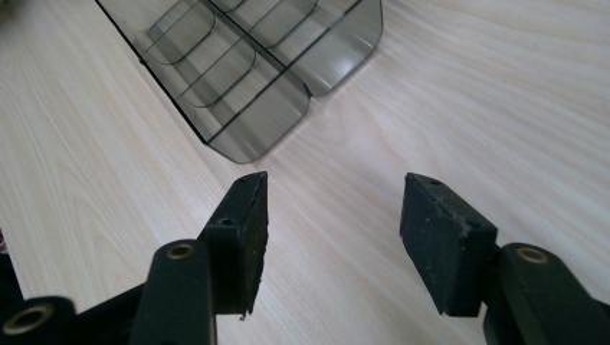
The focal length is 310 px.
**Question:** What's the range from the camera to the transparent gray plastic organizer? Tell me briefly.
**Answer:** Close to 0.226m.

